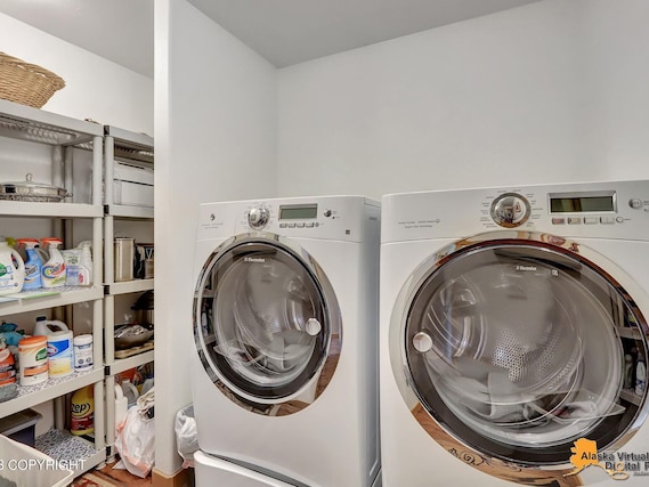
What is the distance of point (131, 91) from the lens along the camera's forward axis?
2.23m

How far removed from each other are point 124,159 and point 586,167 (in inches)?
99.2

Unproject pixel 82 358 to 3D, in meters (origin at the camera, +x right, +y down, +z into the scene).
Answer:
(-1.16, 0.55, 1.64)

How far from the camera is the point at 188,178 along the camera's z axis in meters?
1.49

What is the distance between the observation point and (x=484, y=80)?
160 centimetres

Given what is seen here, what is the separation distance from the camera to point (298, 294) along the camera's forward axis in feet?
3.67

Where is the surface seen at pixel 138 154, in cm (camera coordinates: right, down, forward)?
(-116, -56, 213)

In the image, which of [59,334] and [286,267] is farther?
[59,334]

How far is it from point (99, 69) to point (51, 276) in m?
1.29

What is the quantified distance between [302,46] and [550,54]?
1201 millimetres

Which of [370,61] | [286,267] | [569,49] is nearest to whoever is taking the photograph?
[286,267]

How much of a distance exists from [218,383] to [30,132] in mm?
1524

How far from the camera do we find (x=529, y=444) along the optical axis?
31.9 inches

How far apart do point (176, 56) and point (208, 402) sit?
1381 millimetres

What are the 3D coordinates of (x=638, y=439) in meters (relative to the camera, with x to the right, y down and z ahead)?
(0.68, 0.43, 0.73)

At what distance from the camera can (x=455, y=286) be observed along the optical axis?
0.90 metres

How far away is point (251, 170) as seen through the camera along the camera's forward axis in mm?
1890

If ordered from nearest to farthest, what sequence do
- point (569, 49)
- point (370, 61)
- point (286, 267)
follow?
1. point (286, 267)
2. point (569, 49)
3. point (370, 61)

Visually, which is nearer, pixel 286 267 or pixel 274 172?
pixel 286 267

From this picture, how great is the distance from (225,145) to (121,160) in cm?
90

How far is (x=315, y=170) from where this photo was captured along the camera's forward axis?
2.01 meters

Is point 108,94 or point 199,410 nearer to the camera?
point 199,410

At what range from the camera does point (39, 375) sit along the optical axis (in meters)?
1.49
